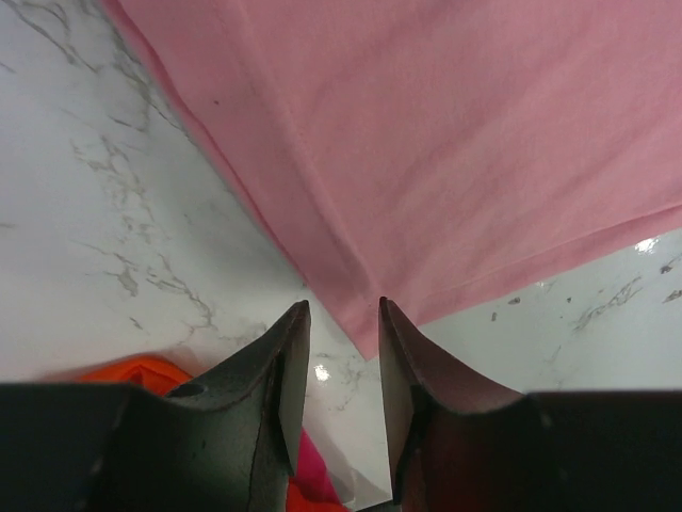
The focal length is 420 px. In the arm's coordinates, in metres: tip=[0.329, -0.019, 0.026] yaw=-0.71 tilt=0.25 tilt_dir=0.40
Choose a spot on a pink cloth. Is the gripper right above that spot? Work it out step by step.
Pink cloth: pixel (437, 155)
Where the gripper would land: (338, 282)
Offset right in the image ≈ 0.031 m
Offset up in the image ≈ 0.051 m
Image right, in the arm's axes = (cos(yaw), sin(yaw)) = (cos(-0.71), sin(-0.71)) = (0.758, -0.652)
Image up, in the arm's axes = (-sin(yaw), cos(yaw)) = (0.652, 0.758)
Move = offset right × image right + offset up × image up = 0.031 × (0.758, -0.652) + 0.051 × (0.652, 0.758) = (0.057, 0.018) m
New position = tip + move = (0.329, -0.019) + (0.057, 0.018) = (0.386, -0.001) m
Distance to move = √(0.057² + 0.018²) = 0.060 m
Lined up (within 0.02 m)? 0.060 ≥ 0.02, so no
